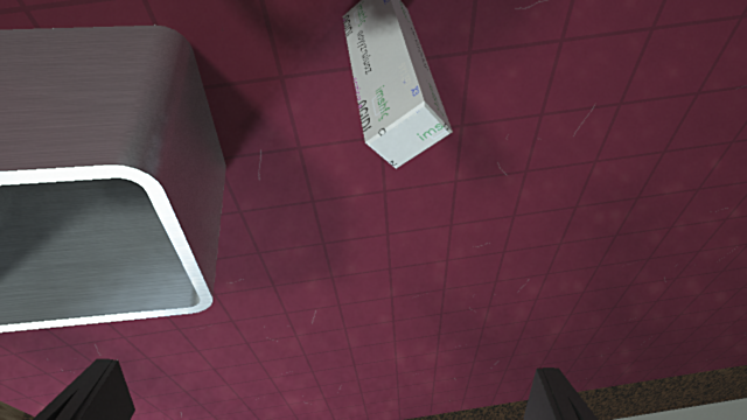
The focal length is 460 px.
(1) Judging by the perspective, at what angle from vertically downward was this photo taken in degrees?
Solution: About 50 degrees
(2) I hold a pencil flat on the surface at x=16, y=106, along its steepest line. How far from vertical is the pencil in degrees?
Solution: About 0 degrees
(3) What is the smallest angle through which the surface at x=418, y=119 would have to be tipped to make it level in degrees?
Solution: About 0 degrees
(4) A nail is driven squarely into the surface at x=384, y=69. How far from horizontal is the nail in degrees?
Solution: About 0 degrees
